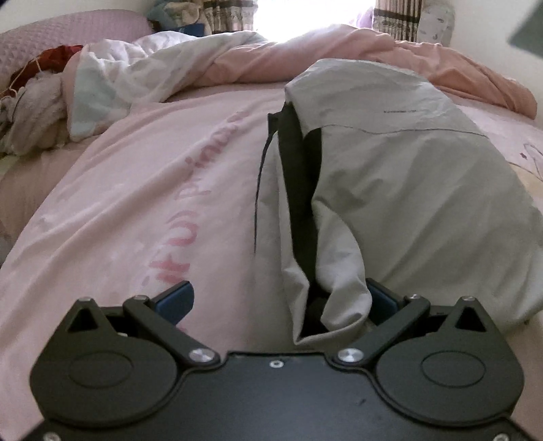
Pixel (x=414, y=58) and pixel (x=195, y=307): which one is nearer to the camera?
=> pixel (x=195, y=307)
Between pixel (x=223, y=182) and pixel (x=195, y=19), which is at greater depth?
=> pixel (x=195, y=19)
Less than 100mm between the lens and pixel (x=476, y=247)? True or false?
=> false
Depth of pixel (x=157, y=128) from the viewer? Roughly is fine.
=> 368mm
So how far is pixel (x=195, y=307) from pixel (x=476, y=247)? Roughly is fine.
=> 207mm
